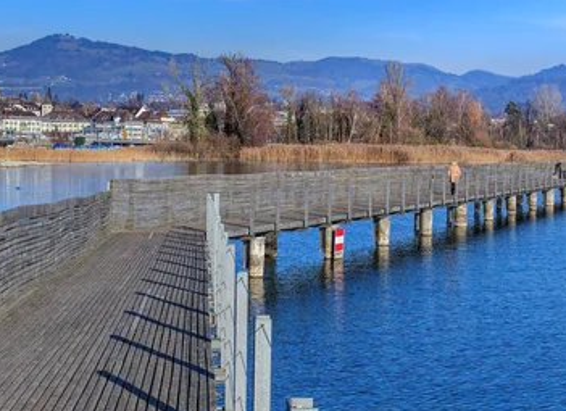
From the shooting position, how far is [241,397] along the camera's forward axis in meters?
8.48

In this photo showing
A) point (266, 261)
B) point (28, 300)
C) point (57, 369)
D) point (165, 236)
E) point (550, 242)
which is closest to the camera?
point (57, 369)

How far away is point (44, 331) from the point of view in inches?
467

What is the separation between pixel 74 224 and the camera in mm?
19410

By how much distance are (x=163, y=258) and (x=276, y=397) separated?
533 cm

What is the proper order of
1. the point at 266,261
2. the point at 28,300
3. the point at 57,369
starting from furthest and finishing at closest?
the point at 266,261
the point at 28,300
the point at 57,369

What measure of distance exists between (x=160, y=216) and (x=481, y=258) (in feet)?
35.8

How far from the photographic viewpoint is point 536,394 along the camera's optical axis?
1517 cm

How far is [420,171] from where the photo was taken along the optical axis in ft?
122

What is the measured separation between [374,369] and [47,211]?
18.2ft

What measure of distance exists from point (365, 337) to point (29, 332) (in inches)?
330

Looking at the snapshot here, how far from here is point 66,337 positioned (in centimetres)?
1146

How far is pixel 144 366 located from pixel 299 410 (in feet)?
19.3

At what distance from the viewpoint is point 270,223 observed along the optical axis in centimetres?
2636

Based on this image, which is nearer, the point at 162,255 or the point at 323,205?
the point at 162,255

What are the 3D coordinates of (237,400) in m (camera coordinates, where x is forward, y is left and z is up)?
(8.35, 0.35, -1.50)

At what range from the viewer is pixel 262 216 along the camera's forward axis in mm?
27411

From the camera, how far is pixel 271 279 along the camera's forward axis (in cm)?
2600

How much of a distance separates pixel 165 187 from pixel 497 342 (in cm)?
930

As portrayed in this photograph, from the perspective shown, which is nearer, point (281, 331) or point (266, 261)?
point (281, 331)

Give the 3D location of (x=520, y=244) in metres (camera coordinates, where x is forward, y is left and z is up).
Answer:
(36.13, -7.78, -1.27)

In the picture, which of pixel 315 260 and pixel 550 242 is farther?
pixel 550 242

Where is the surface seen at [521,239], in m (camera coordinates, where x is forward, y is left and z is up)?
(37.88, -8.22, -1.17)
